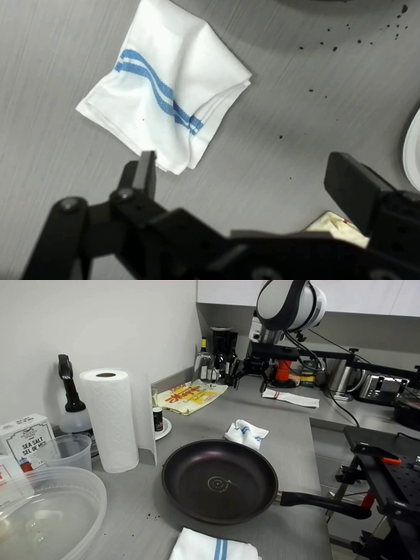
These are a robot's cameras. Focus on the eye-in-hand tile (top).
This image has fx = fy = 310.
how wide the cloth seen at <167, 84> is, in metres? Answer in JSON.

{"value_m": 0.14}

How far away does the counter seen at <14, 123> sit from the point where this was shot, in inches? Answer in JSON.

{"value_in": 14}

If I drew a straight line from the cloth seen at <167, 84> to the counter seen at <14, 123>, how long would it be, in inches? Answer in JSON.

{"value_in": 7}

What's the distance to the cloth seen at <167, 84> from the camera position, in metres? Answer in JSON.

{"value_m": 0.32}

